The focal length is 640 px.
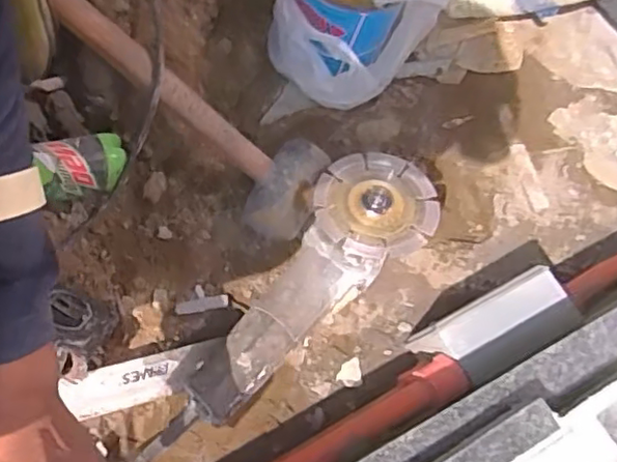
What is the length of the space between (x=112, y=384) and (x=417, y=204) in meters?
0.322

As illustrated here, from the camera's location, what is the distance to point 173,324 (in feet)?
2.047

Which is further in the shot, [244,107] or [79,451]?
[244,107]

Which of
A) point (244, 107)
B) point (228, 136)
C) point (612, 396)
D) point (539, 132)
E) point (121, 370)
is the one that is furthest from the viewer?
point (539, 132)

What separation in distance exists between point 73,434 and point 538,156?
1.949ft

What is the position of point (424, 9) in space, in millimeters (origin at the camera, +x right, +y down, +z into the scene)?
(103, -211, 653)

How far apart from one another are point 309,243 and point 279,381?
5.29 inches

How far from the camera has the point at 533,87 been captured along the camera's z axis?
0.814 meters

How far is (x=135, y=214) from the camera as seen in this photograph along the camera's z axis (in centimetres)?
64.9

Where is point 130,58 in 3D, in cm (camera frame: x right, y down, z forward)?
(-16.5, -16.1, 57.5)

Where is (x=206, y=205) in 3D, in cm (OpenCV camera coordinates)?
(-10.7, -2.6, 66.4)

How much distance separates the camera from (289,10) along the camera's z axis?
625 millimetres

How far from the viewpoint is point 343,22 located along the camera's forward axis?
646mm

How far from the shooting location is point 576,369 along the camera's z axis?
0.526 metres

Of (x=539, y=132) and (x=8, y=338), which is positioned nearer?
(x=8, y=338)

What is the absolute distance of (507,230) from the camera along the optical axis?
73.5 centimetres

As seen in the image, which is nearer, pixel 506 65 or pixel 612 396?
pixel 612 396

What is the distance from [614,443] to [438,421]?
0.343ft

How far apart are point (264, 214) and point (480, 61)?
34.2 centimetres

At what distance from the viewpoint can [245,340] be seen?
565mm

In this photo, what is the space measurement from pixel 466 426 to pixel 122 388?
0.911 feet

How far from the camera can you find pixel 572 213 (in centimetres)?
76.2

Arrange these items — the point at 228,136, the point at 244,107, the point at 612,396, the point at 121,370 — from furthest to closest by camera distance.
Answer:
the point at 244,107 > the point at 228,136 > the point at 121,370 > the point at 612,396
